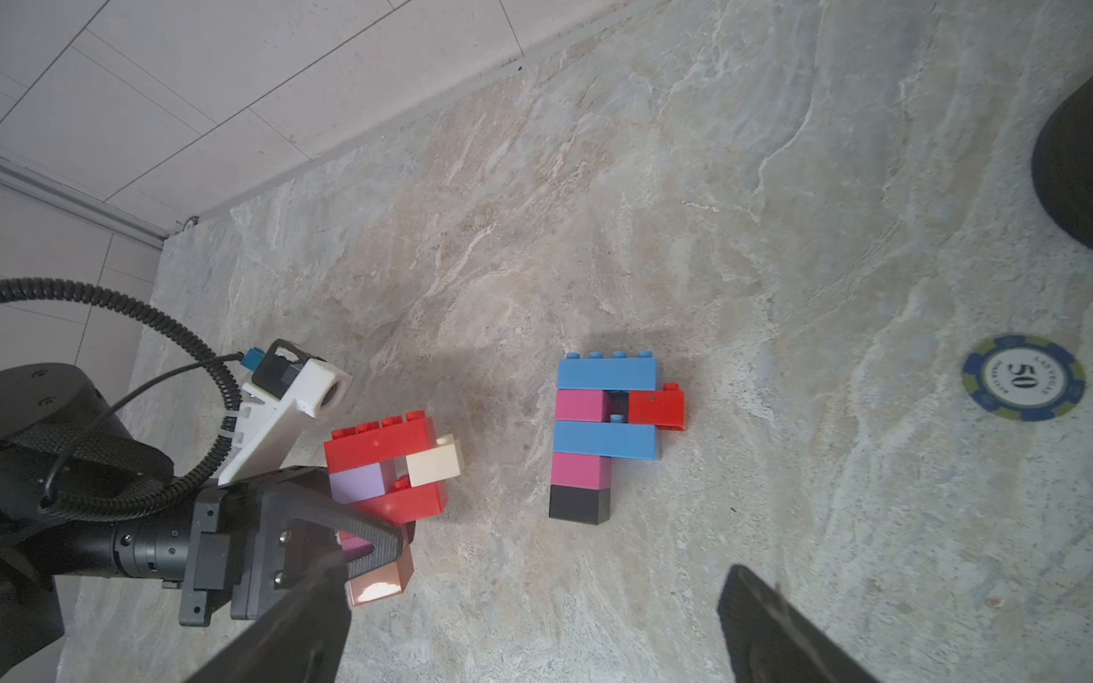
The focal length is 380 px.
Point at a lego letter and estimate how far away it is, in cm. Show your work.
Position in the image: (604, 437)
Opposite edges: (554, 436), (657, 443)
Size in the image = sqrt((657 - 554)**2 + (443 - 436)**2) = 103 px
Real size ~ 6.4 cm
Depth = focal length * real size / size in the image = 380 * 6.4 / 103 = 23.6 cm
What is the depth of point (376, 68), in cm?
42.9
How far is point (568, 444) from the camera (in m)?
0.25
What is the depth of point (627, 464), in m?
0.26
